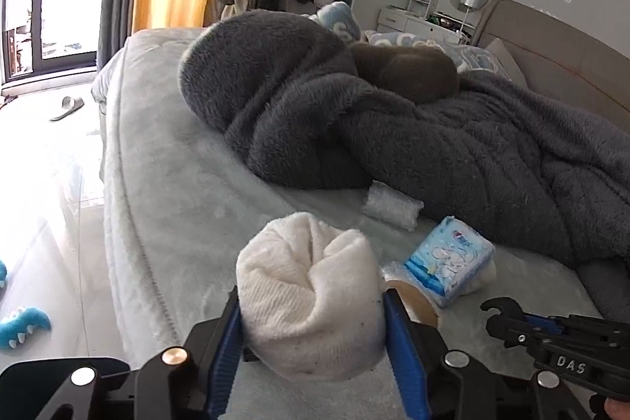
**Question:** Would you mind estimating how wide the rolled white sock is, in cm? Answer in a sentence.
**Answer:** It measures about 4.7 centimeters.

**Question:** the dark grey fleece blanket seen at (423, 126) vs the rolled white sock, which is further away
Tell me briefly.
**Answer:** Probably the dark grey fleece blanket.

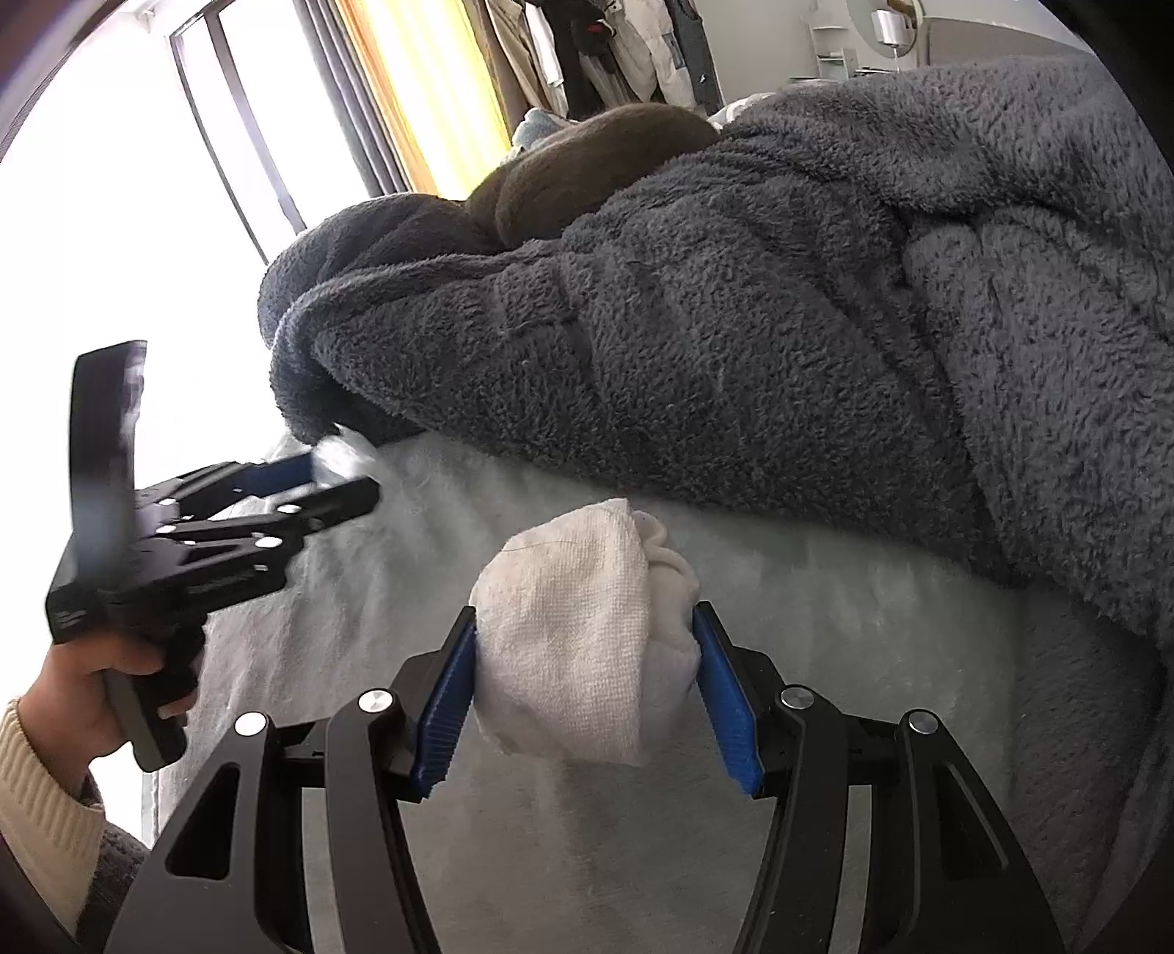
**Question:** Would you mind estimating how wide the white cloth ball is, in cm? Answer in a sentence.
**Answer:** It measures about 5.1 centimeters.

